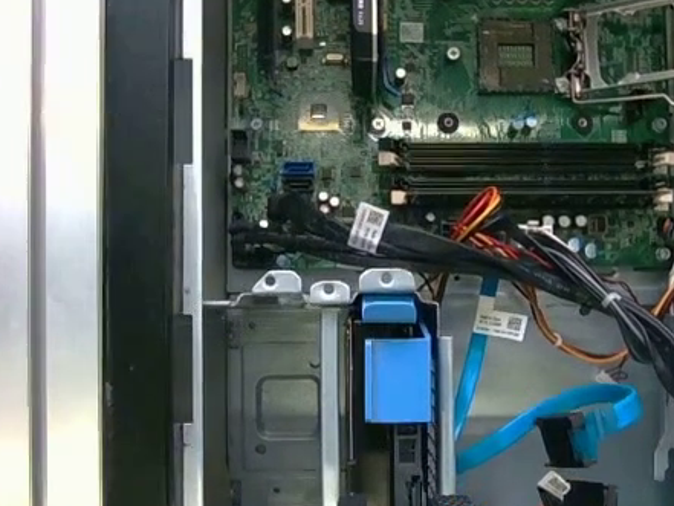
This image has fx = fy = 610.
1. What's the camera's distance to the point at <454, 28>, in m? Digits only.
0.345
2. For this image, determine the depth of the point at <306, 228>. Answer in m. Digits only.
0.281
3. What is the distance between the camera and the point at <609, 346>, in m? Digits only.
0.336
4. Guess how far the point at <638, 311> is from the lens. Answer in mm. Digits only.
265
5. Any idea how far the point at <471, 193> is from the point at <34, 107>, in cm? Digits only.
25.6
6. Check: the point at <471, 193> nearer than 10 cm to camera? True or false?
False.
